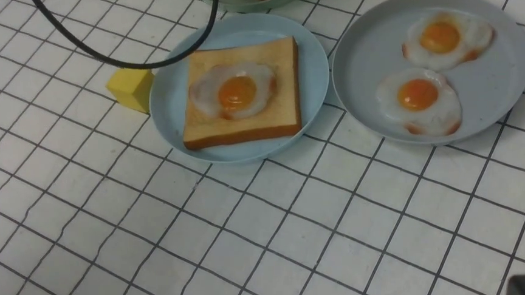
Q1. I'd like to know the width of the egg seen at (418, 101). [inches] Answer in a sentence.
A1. I'd put it at 3.1 in.

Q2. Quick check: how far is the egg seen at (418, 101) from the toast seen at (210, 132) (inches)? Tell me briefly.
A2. About 8.0 in apart.

